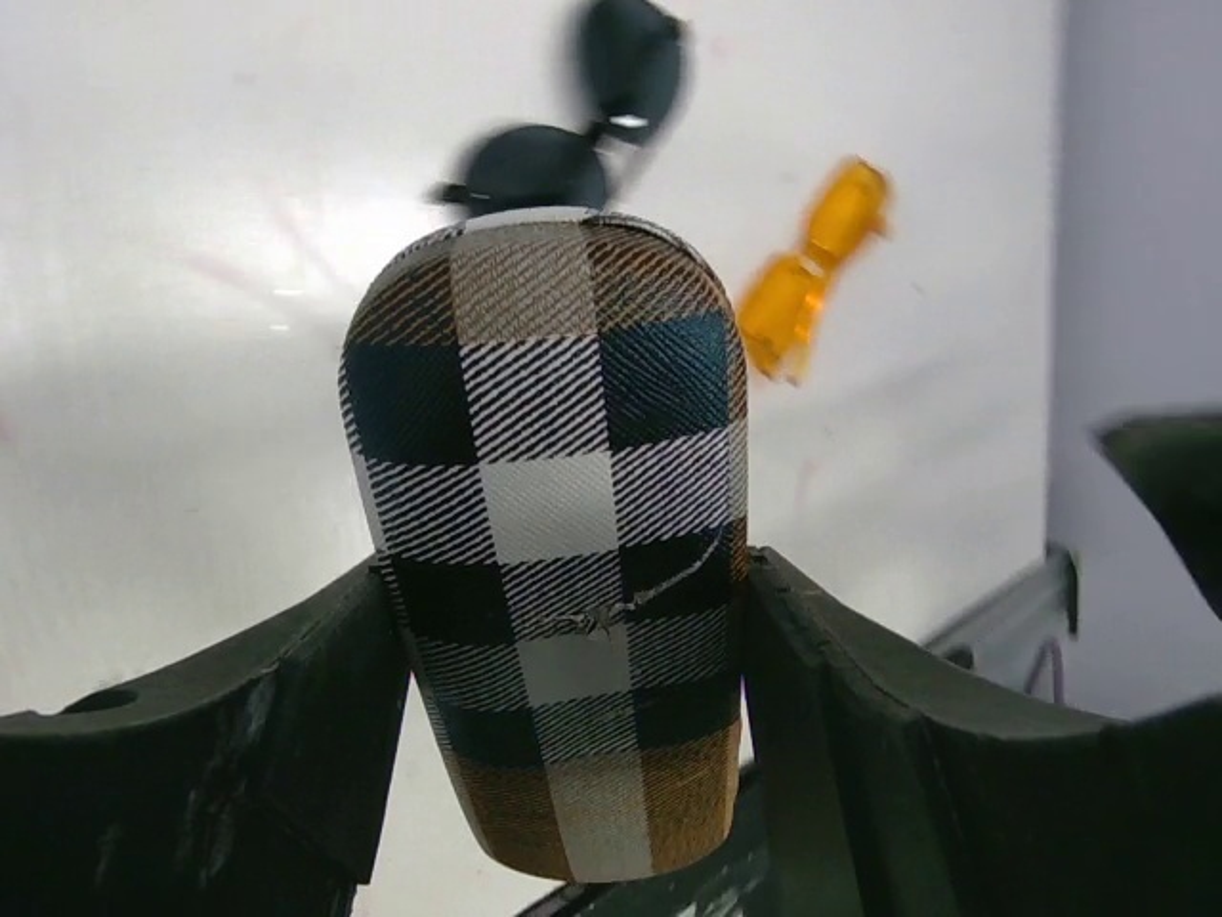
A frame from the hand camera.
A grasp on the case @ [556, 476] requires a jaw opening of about 0.06 metres.
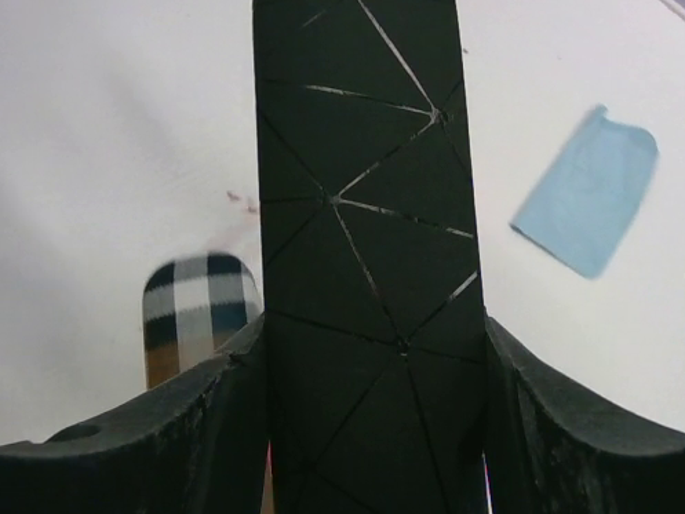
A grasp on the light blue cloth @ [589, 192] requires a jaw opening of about 0.07 metres.
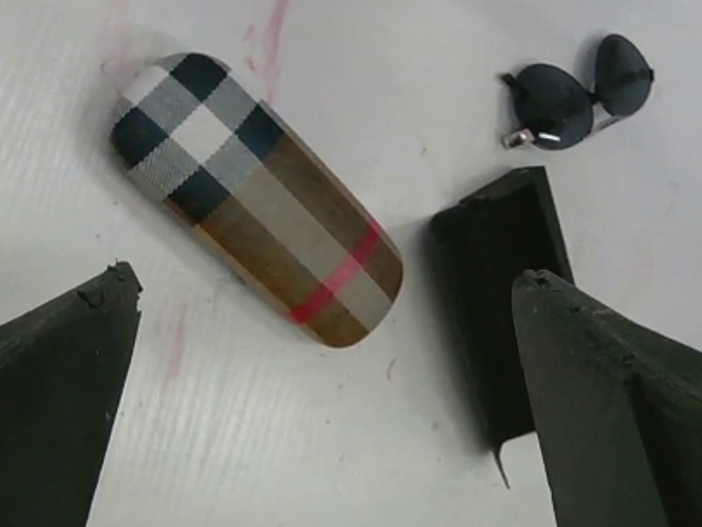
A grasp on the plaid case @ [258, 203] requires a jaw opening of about 0.06 metres.
